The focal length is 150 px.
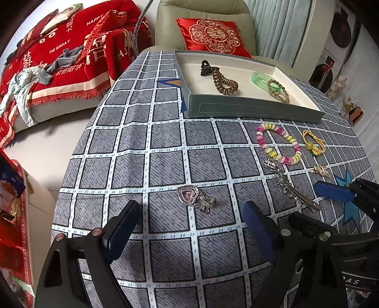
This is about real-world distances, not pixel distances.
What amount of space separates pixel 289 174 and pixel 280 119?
0.11 metres

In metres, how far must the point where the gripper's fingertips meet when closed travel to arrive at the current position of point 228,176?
0.04

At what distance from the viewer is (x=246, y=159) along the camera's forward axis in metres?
0.15

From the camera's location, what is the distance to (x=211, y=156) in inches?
5.88

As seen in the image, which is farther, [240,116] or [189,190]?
[240,116]

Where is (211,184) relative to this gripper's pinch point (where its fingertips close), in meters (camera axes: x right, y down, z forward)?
(0.019, -0.013, 0.002)

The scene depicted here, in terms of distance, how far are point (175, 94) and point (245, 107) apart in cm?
10.7

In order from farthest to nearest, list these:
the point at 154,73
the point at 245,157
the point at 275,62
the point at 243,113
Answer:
the point at 275,62 → the point at 154,73 → the point at 243,113 → the point at 245,157

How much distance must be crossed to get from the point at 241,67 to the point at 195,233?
38.5 cm

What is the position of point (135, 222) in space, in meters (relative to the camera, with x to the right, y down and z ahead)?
(-0.043, 0.046, 0.100)

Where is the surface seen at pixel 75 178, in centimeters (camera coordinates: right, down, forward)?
(-12.5, 1.8, 12.0)

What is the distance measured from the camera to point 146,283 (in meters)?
0.08

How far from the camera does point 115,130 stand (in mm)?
161

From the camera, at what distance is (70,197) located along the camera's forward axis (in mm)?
109

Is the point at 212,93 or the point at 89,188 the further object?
the point at 212,93

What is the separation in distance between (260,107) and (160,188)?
164mm

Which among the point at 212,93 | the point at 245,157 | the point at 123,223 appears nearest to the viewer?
the point at 123,223

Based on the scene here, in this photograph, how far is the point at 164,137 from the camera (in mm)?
159

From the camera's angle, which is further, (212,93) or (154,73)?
(154,73)

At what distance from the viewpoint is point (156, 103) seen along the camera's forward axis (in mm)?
194

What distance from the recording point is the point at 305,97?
239mm

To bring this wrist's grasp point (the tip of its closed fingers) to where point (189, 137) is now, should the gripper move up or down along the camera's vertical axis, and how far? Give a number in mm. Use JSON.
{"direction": "up", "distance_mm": 61}

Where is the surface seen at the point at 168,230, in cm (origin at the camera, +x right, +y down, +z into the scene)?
(-1.9, 5.6, 10.9)

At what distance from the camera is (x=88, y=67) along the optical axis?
0.50 meters

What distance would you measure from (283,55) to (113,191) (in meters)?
1.25

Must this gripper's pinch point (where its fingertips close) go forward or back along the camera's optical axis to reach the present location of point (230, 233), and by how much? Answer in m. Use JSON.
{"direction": "back", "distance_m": 0.022}

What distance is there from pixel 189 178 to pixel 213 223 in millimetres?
46
